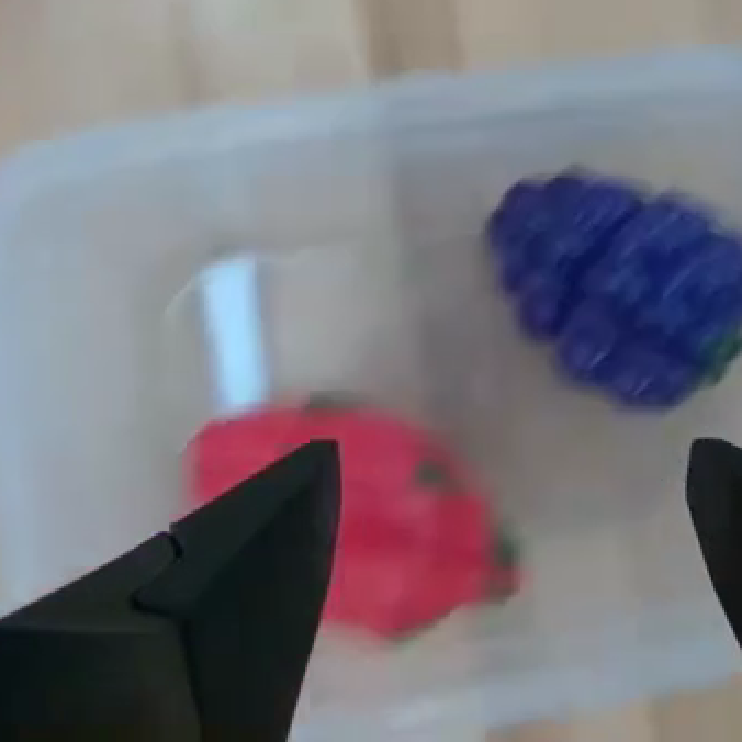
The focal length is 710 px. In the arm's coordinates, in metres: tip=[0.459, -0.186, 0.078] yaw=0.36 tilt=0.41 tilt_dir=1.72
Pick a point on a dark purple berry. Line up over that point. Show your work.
Dark purple berry: pixel (626, 288)
Spot straight below the gripper: (469, 443)
Error right in the image: about 0.028 m
Error up in the image: about 0.033 m
Image right, in the arm's axes = (cos(yaw), sin(yaw)) = (cos(0.36), sin(0.36)) = (0.936, 0.352)
Image up, in the arm's axes = (-sin(yaw), cos(yaw)) = (-0.352, 0.936)
Move = error right * image right + error up * image up = 0.028 * (0.936, 0.352) + 0.033 * (-0.352, 0.936) = (0.015, 0.041) m
New position = tip + move = (0.459, -0.186) + (0.015, 0.041) = (0.474, -0.145) m
Length of the move = sqrt(0.015^2 + 0.041^2) = 0.044 m
Lined up to begin with (within 0.02 m)? 0.044 >= 0.02, so no
